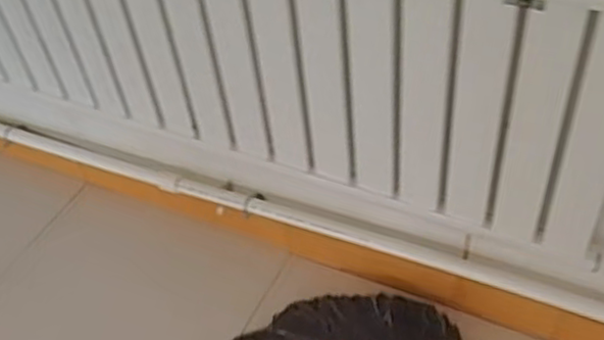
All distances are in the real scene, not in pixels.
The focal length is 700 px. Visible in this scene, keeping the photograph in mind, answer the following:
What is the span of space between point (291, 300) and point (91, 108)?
0.632 m

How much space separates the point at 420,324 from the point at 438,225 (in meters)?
0.257

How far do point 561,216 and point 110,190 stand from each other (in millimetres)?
1213

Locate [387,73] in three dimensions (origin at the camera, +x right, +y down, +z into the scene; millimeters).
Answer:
(135, -152, 1092)

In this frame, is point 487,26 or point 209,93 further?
point 209,93

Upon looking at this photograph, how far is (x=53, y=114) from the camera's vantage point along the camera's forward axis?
173.4 centimetres

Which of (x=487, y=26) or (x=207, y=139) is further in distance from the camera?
(x=207, y=139)

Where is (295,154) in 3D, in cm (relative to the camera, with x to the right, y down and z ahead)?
(-1.1, -2.9, 135.1)

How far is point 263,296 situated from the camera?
5.417 feet

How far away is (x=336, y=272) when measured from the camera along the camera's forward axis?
1632mm

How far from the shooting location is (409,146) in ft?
3.912

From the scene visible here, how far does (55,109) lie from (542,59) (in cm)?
118.1

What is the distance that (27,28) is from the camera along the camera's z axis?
1537mm

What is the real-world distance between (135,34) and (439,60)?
62.0 cm

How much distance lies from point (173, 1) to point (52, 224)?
3.100 feet

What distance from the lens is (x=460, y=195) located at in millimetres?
1207

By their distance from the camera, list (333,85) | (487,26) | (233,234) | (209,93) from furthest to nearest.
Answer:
(233,234)
(209,93)
(333,85)
(487,26)

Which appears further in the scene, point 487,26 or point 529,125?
point 529,125

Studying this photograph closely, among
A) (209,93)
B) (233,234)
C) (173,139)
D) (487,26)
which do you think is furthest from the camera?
(233,234)

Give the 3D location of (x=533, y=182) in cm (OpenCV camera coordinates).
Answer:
(37.1, 2.0, 110.4)

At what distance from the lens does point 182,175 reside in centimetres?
171.8

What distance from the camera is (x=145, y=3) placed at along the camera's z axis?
1.266 meters

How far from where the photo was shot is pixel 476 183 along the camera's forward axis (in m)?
1.170
